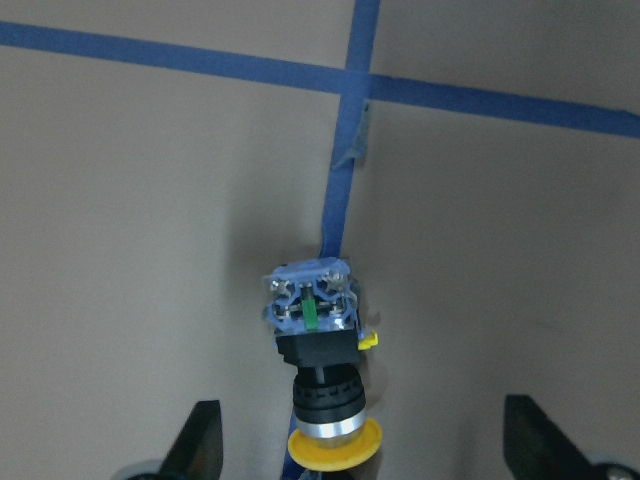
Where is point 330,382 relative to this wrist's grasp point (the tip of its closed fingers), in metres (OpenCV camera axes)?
(-0.009, -0.004, 0.017)

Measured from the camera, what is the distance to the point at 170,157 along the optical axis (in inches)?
7.94

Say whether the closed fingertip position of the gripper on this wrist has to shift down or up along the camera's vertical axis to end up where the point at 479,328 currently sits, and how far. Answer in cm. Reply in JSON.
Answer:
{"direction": "up", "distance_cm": 2.0}

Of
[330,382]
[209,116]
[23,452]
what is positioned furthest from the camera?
[23,452]

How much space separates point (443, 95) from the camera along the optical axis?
187 millimetres

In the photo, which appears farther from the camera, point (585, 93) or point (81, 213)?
point (81, 213)

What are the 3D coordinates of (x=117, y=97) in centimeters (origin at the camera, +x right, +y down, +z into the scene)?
(-8.8, -6.2, 20.0)

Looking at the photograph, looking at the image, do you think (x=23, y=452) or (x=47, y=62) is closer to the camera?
(x=47, y=62)

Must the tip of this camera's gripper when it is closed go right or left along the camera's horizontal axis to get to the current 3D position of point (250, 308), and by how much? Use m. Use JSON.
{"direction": "left", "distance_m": 0.045}

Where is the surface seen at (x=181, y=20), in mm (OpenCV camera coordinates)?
(-59, -92, 192)

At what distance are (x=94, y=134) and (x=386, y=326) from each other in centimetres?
15.4

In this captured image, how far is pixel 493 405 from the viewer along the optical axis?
20.5cm

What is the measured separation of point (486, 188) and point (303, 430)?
4.80 inches

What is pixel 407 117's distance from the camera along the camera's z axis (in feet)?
0.622

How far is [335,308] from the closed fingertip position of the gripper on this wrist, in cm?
3.6

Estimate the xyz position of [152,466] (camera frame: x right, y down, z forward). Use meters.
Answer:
(-0.083, 0.109, 0.225)

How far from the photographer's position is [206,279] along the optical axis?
0.209m

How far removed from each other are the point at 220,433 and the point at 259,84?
0.135 metres

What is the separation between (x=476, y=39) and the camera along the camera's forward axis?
0.599 ft

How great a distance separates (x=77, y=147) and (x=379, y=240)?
139mm

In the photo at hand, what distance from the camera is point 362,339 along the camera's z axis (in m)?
0.186

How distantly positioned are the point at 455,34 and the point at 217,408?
0.163 meters

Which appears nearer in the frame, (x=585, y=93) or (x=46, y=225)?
(x=585, y=93)

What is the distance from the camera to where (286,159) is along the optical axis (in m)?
0.197

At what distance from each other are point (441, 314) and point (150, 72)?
0.162m

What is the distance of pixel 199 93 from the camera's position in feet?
0.644

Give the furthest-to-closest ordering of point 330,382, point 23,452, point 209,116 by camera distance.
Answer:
1. point 23,452
2. point 209,116
3. point 330,382
